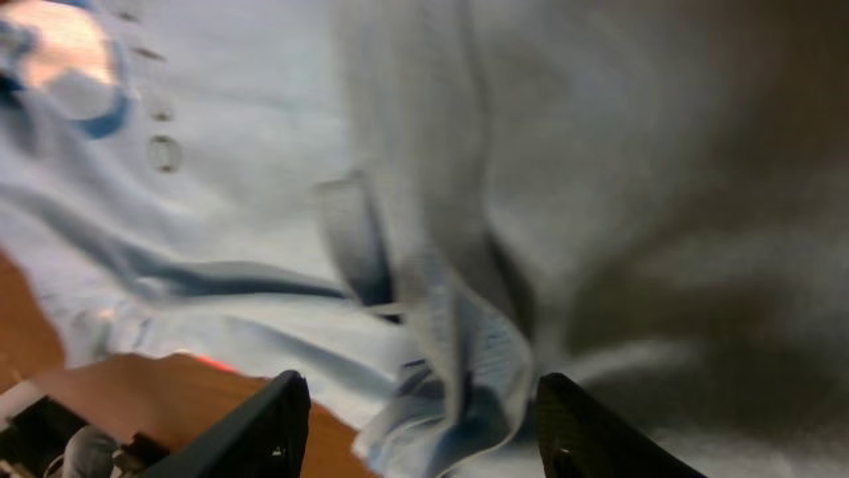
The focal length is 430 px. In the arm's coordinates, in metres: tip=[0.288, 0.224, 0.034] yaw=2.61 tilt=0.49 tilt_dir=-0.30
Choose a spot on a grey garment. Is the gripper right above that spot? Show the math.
Grey garment: at (608, 138)
Going straight down, the gripper lands at: (469, 318)
Error right in the picture ~ 0.023 m
Error up in the picture ~ 0.048 m
Picture right, in the arm's axes = (cos(yaw), sin(yaw)) = (cos(2.61), sin(2.61)) = (-0.862, 0.507)
Picture up, in the arm's axes = (-sin(yaw), cos(yaw)) = (-0.507, -0.862)
Move = error right * picture right + error up * picture up = 0.023 * (-0.862, 0.507) + 0.048 * (-0.507, -0.862) = (-0.044, -0.030) m
Target = tip + move = (0.288, 0.224) + (-0.044, -0.030) = (0.244, 0.194) m
Length of the move = sqrt((-0.044)**2 + (-0.030)**2) = 0.053 m
Lined up (within 0.02 m)? 0.053 >= 0.02, so no
